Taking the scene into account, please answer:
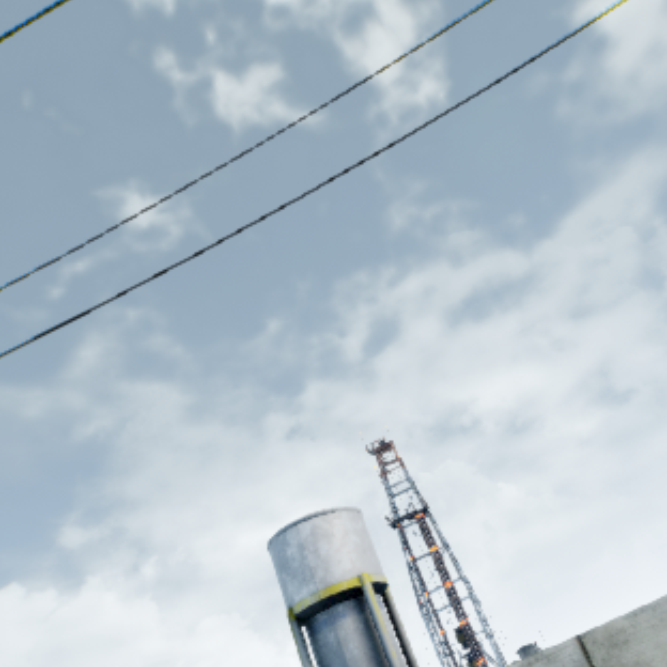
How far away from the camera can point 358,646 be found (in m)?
24.5

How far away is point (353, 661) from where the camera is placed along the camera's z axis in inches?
954

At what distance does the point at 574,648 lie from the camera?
6650 millimetres

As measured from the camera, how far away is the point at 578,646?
664cm

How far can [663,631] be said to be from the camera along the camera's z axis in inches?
253

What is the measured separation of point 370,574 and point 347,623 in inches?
80.7

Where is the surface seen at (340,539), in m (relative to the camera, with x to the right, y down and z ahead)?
(0.43, 8.23, 26.44)

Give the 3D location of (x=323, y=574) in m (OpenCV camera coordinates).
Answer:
(-0.24, 9.29, 25.63)

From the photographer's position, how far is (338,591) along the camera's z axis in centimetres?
2521

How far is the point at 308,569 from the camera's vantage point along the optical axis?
25874 millimetres

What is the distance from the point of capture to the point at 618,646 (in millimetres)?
6511

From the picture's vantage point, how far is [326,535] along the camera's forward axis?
2645cm

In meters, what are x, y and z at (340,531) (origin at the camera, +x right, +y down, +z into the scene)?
(0.43, 7.97, 26.70)
